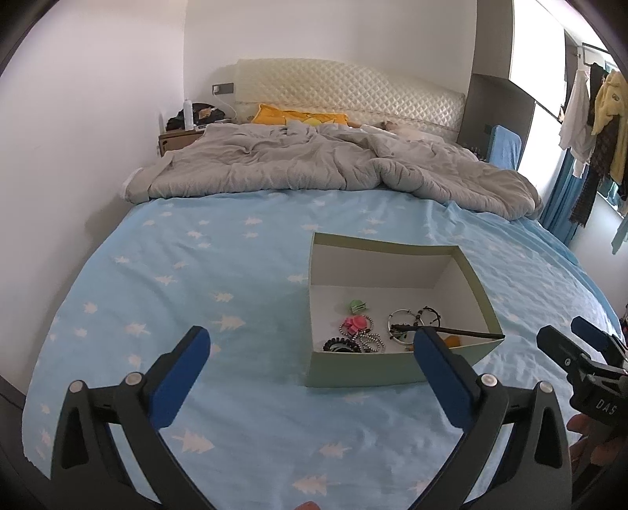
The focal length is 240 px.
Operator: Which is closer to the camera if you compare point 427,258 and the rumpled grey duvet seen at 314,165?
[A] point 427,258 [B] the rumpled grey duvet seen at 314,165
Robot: A
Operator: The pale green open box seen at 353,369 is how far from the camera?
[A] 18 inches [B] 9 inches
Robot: B
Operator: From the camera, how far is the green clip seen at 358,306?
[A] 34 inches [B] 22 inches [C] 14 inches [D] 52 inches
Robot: C
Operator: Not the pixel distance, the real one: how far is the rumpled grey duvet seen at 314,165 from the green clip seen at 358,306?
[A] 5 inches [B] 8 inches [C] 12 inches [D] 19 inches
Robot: D
